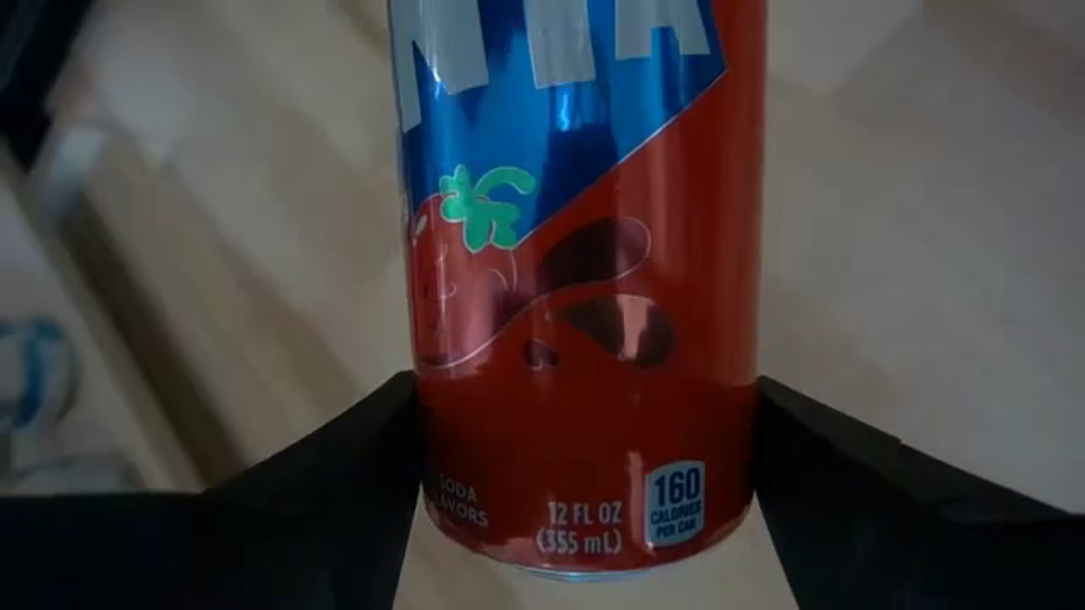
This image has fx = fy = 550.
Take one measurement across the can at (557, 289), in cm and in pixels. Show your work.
Physical size ≈ 5.7 cm
Edge pixels: (409, 289), (756, 289)
Size in pixels = 756 - 409 = 347 px
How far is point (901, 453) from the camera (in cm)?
7.4
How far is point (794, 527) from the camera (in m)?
0.086
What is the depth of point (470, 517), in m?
0.087
